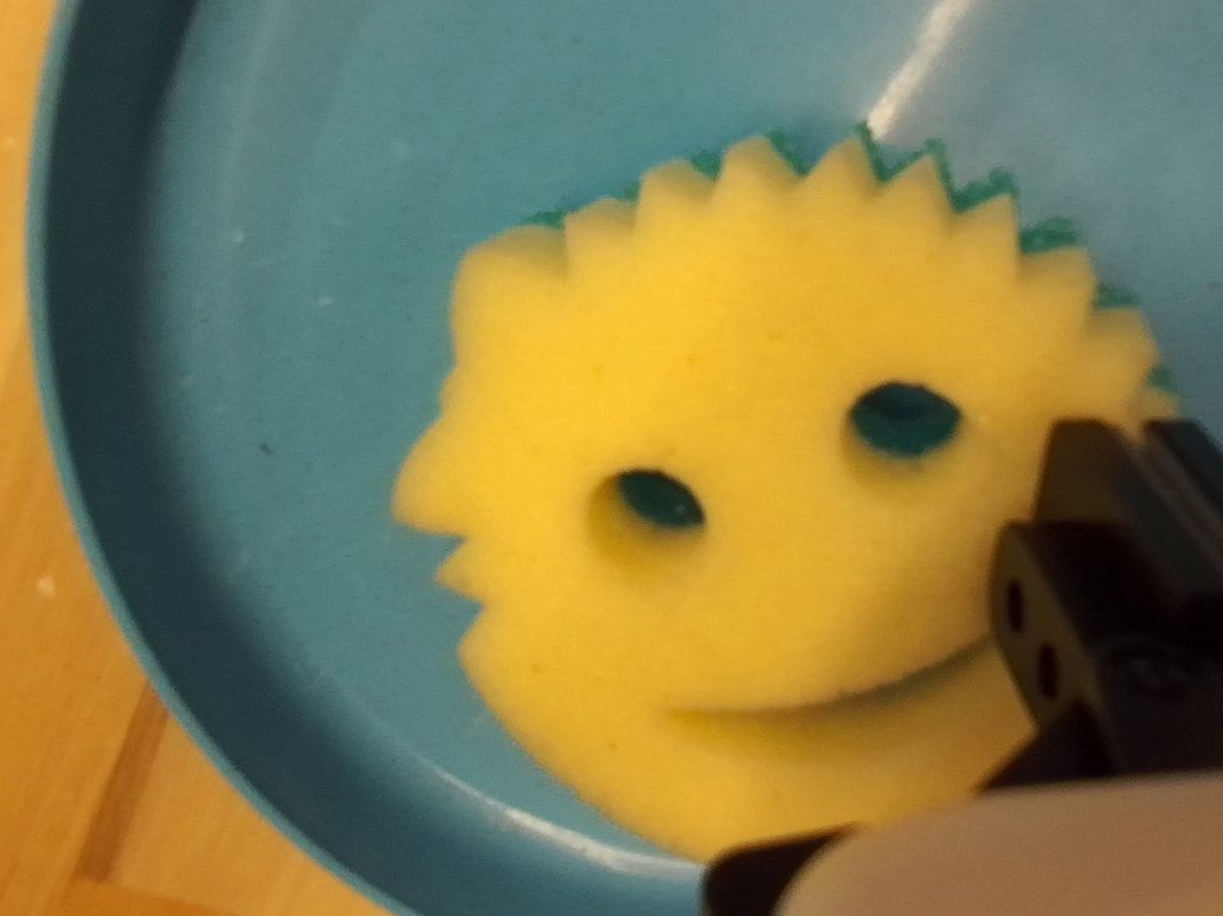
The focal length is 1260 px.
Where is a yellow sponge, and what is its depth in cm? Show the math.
Pixel: (733, 509)
Edges: (605, 813), (889, 174)
Apparent size = sqrt((889 - 605)^2 + (813 - 174)^2) = 699 px
Actual size ≈ 9.3 cm
Distance = focal length * actual size / apparent size = 1260 * 9.3 / 699 = 16.8 cm
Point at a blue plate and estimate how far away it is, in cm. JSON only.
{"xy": [236, 440], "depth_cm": 19.9}
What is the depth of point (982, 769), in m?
0.17
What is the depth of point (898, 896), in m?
0.07
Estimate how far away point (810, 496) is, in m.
0.16
